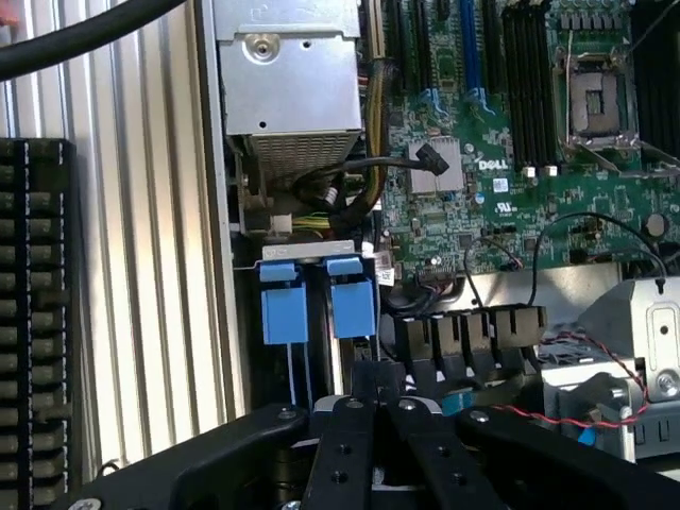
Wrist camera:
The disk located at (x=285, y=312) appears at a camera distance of 7.9 in.
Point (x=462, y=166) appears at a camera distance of 14.1 in.
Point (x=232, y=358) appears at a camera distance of 7.2 in.
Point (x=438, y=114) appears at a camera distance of 13.9 in.
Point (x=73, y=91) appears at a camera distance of 13.3 in.
